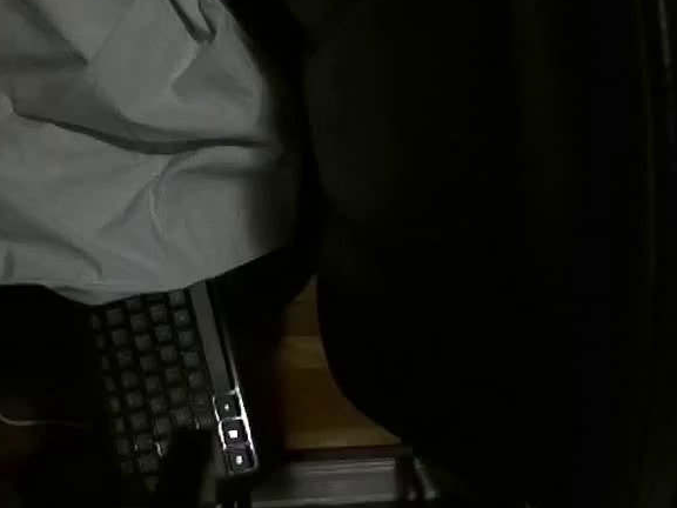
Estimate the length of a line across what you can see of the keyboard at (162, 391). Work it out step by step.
Physical span ≈ 12.0 cm
Opposite edges: (105, 404), (239, 376)
Apparent span = √((239 − 105)² + (404 − 376)²) = 137 px
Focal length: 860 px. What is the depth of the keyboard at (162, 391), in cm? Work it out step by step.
Depth = focal length × physical span / apparent span = 860 × 12.0 / 137 = 75.3 cm
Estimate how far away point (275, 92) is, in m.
0.739
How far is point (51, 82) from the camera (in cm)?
72.2
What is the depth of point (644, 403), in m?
0.368
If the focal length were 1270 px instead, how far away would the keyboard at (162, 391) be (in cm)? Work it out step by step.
Depth = focal length × physical span / apparent span = 1270 × 12.0 / 137 = 111.2 cm
